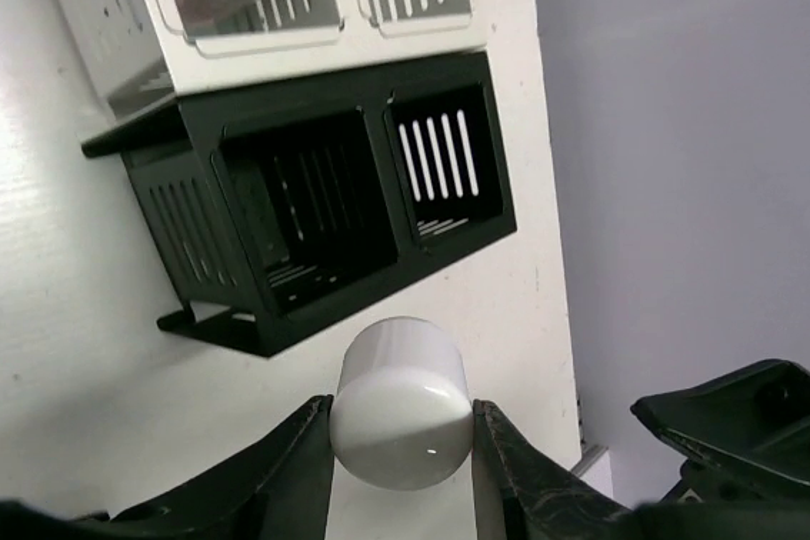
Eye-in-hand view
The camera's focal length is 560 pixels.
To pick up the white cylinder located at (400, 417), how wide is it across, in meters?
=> About 0.033 meters.
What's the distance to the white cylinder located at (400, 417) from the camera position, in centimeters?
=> About 13.3 centimeters.
